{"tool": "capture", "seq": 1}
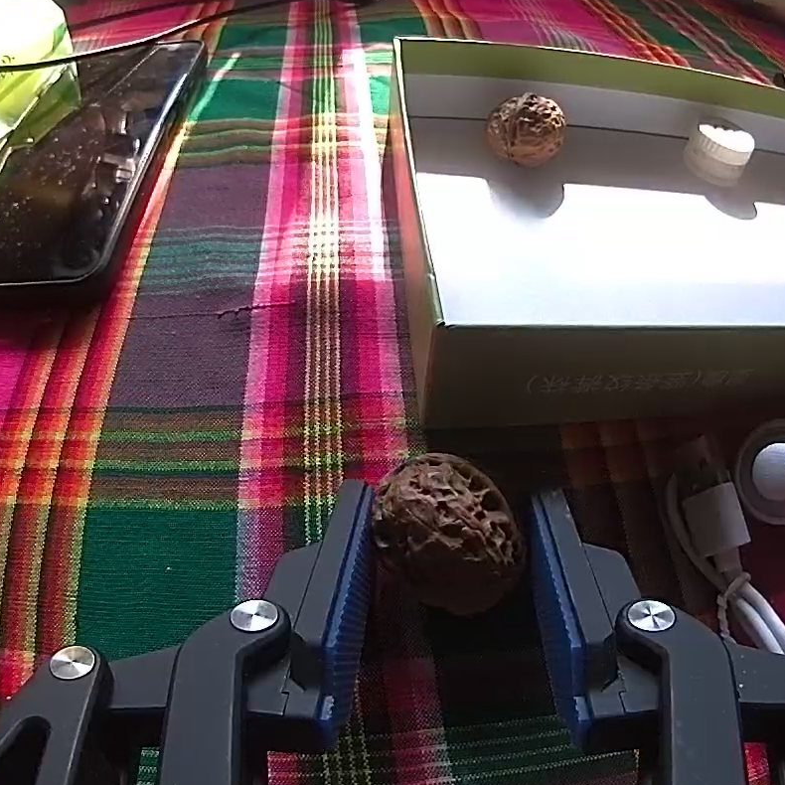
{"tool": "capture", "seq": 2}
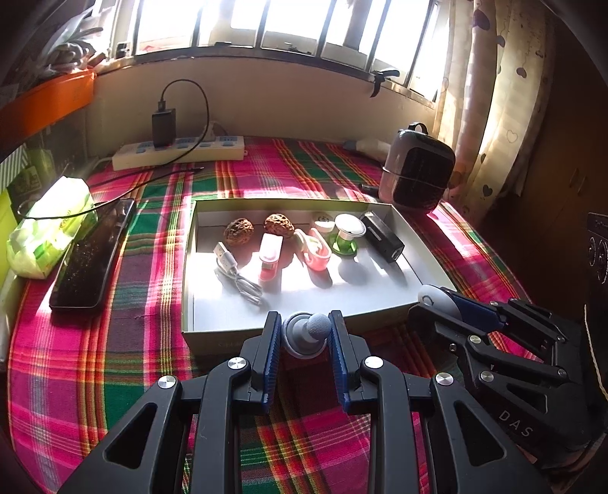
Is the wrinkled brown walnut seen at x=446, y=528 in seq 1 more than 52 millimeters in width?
nope
